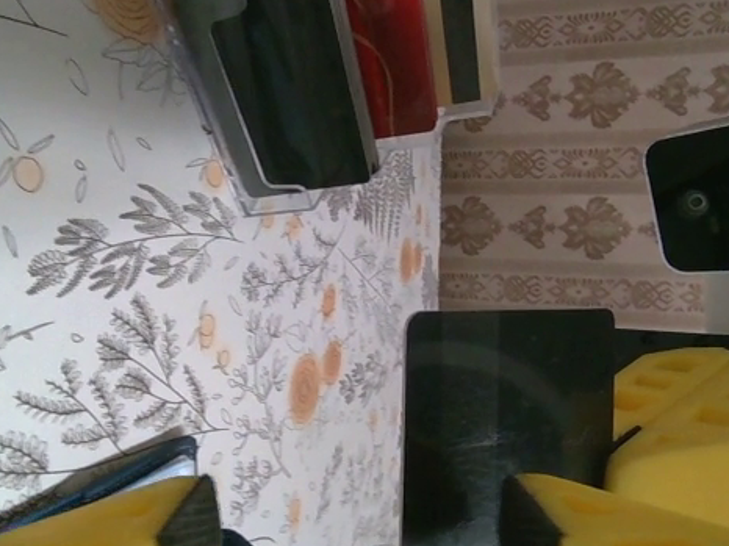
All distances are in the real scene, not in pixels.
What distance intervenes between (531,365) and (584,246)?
607 mm

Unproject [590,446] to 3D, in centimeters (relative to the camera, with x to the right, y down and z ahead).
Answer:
(4.0, 3.1, 10.9)

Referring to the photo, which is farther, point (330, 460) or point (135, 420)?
point (330, 460)

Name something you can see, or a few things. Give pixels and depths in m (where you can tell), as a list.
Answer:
- clear box [310,44]
- dark grey credit card [509,420]: 0.103 m

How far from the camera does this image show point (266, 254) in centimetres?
28.7

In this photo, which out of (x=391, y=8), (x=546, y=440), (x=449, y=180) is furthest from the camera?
(x=449, y=180)

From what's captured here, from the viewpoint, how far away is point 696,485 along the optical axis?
11.2cm

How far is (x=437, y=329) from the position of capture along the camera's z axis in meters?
0.100

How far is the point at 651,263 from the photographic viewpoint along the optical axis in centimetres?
64.9

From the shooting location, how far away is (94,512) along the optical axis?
0.248 feet

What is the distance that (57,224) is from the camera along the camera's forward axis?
0.550 ft

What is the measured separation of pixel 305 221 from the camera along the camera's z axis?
12.86 inches

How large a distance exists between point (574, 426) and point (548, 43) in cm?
64.2

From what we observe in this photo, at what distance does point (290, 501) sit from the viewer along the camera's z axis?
32.5 centimetres

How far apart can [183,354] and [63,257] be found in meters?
0.070

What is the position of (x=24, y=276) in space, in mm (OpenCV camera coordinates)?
(-90, 1, 158)

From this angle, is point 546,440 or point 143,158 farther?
point 143,158

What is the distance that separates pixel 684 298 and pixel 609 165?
0.160 metres
